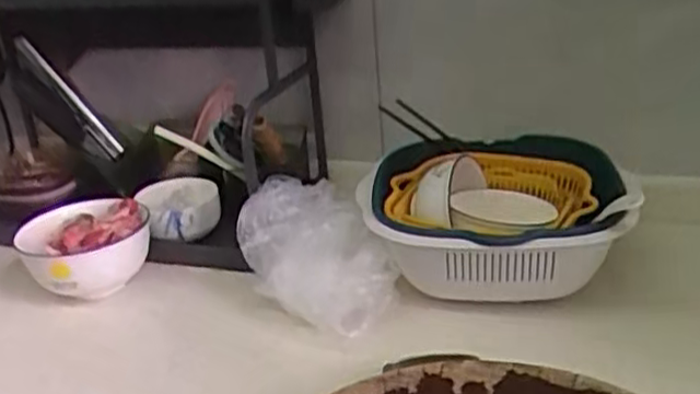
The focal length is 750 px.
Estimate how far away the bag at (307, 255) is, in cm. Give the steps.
Edges: (248, 198), (387, 307)
True span ≈ 18.3 cm
Span in pixels = √((387 - 248)² + (307 - 198)²) = 177 px
Depth = focal length · true span / span in pixels = 750 · 18.3 / 177 = 77.5 cm
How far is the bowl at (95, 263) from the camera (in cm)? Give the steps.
Edges: (13, 247), (149, 247)
True span ≈ 15.7 cm
Span in pixels = 149 - 13 = 136 px
Depth = focal length · true span / span in pixels = 750 · 15.7 / 136 = 86.6 cm
